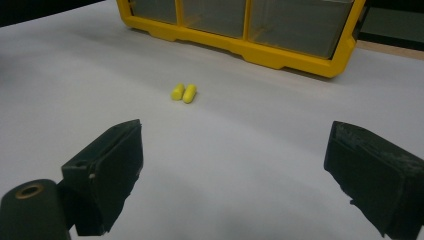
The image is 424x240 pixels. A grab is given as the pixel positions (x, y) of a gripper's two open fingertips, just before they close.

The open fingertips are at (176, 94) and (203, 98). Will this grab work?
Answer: No

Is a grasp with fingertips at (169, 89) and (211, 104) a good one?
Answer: No

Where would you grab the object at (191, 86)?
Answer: [[180, 105], [198, 88]]

